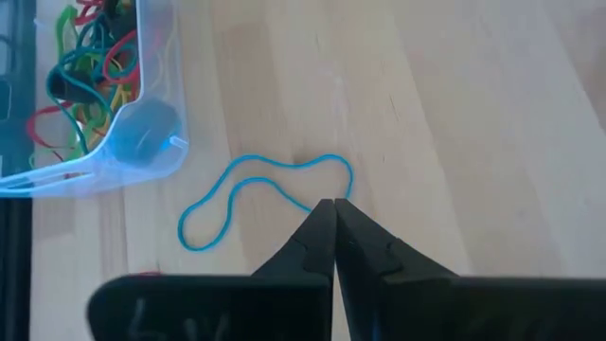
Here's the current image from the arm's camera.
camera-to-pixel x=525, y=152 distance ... 0.187 m
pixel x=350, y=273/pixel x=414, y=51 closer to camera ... pixel x=350, y=273
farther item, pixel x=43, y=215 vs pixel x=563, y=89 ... pixel x=43, y=215
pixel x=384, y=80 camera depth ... 0.215 m
